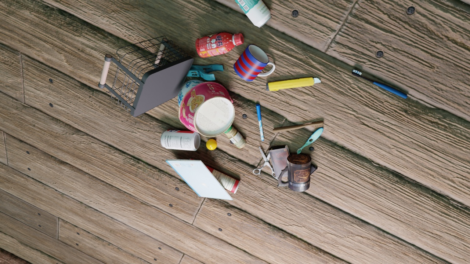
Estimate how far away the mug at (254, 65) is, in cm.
98.7
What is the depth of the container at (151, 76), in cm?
98.7
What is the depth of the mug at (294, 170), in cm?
114.2
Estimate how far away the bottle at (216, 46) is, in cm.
97.9
